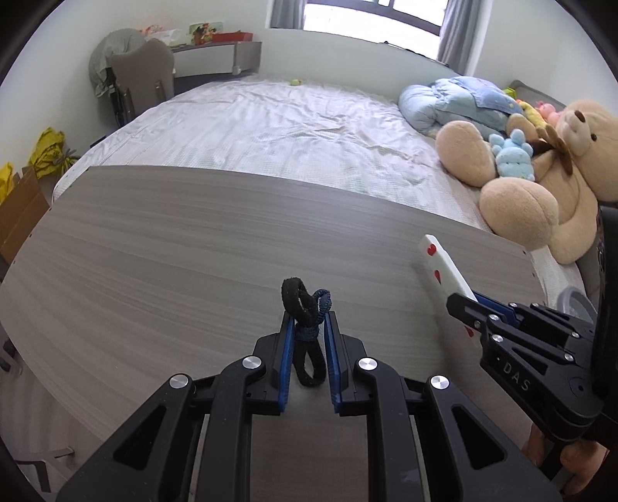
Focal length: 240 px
Q: How much more depth does the spot at (338,221) have than the card near (444,267), in inches? A rough figure will do. Format: JSON
A: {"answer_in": 3}
Q: How much deeper does the spot at (189,240) sit in the image than the spot at (169,365), in inches? A rough figure will do. Format: JSON
A: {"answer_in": 3}
Q: Tell me which of the spot at (477,353) and the blue duvet sits nearer to the lens. Format: JSON
A: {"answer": "spot at (477,353)"}
Q: Point to the grey wooden board, then give the depth in inches. Format: JSON
A: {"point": [174, 247], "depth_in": 7}
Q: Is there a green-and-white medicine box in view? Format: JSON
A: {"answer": false}
